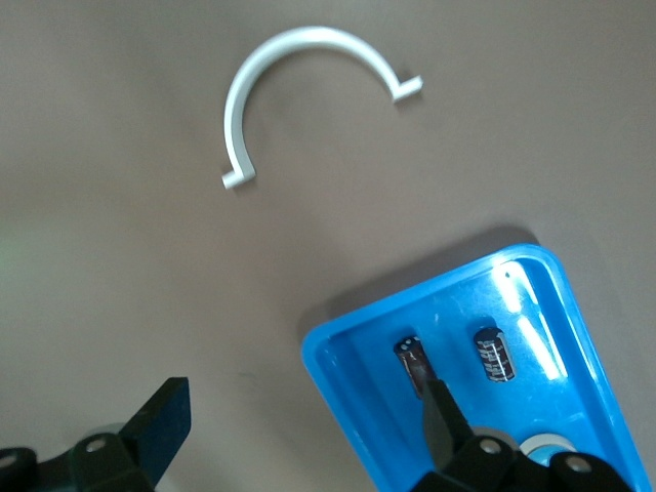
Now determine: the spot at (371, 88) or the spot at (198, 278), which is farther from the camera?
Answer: the spot at (198, 278)
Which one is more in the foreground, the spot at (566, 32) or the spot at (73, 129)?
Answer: the spot at (566, 32)
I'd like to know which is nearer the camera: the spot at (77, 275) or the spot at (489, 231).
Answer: the spot at (489, 231)
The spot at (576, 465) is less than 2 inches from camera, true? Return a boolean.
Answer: false
